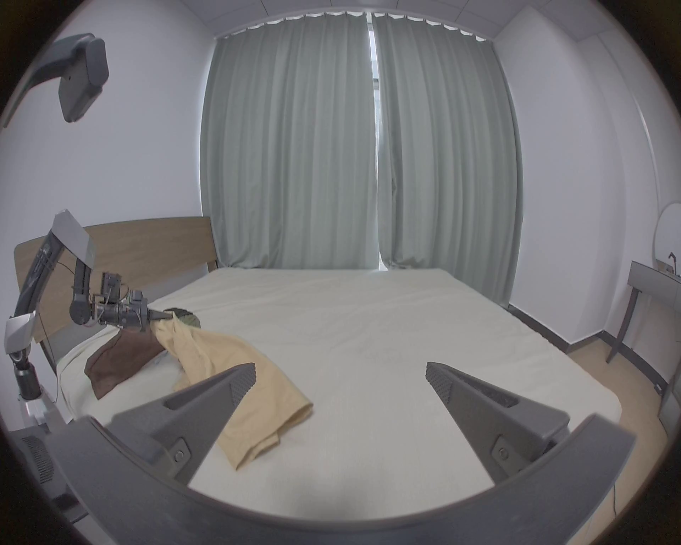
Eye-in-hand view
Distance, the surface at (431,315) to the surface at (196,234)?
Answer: 1.697 m
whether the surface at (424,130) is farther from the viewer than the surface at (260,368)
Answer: Yes
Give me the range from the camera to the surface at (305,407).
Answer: 0.308 m
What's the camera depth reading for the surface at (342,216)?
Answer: 1.380 m
